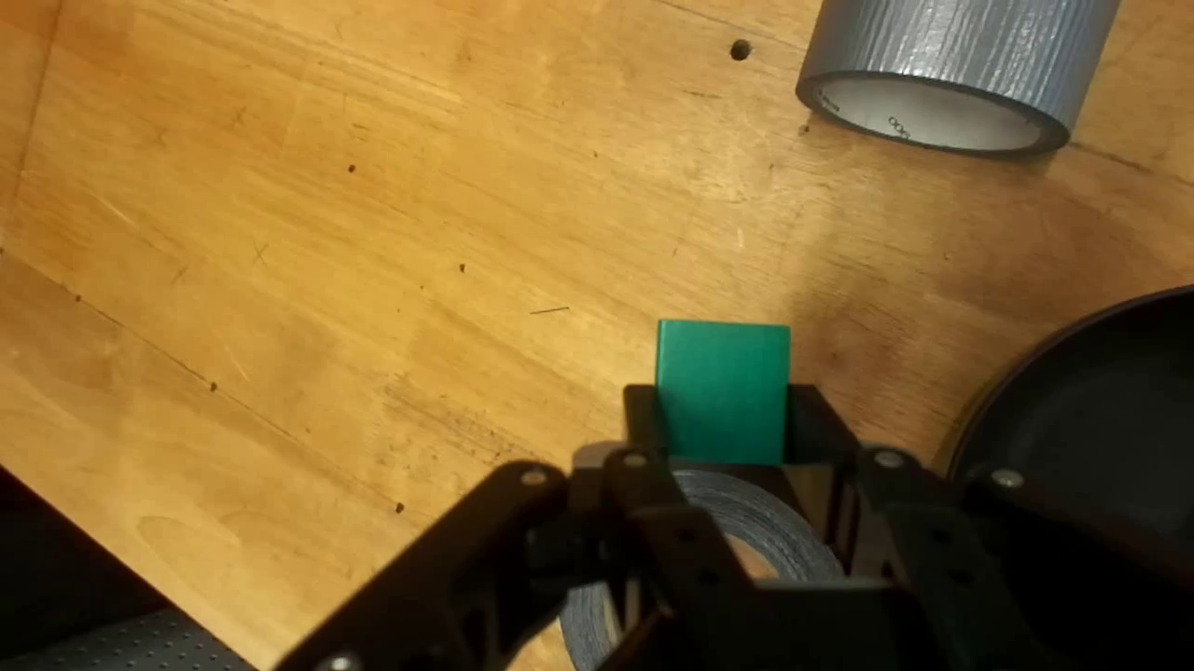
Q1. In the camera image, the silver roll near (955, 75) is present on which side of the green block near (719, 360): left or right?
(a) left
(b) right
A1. (b)

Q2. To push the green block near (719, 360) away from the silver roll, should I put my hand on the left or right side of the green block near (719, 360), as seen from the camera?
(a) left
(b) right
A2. (b)

